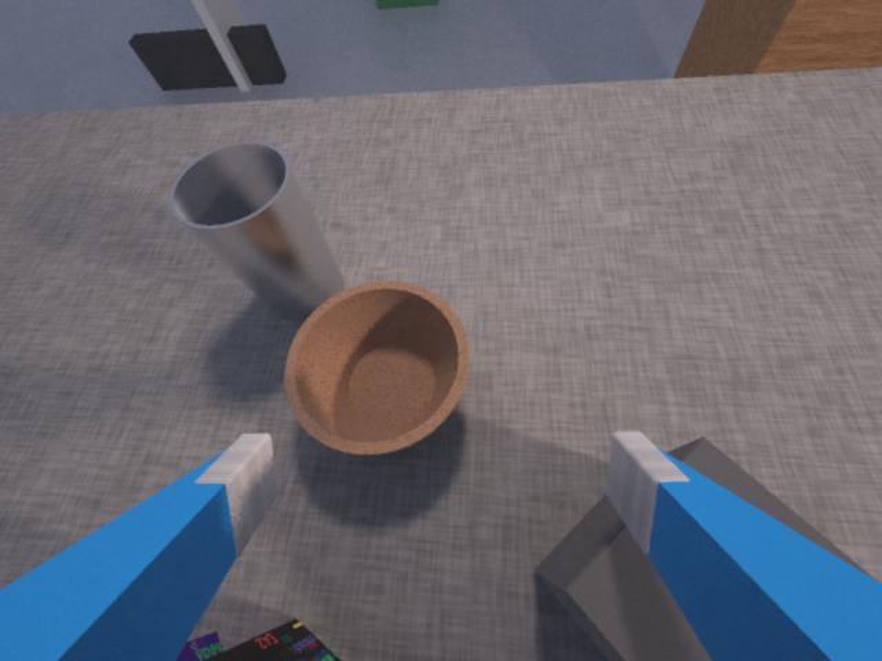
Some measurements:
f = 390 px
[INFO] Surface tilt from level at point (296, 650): 90 deg
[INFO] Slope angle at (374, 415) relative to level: 1 deg
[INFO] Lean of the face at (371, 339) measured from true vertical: 30 deg
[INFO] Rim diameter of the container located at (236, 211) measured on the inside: 0.05 metres
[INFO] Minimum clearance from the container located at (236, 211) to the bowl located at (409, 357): 0.02 metres
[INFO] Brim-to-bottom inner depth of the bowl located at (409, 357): 0.03 metres
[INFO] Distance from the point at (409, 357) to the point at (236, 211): 0.12 metres
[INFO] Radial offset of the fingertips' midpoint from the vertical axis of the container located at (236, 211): 0.16 metres
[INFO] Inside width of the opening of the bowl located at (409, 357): 0.08 metres
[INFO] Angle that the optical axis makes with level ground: 62 deg
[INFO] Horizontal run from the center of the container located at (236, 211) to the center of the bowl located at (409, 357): 0.09 metres
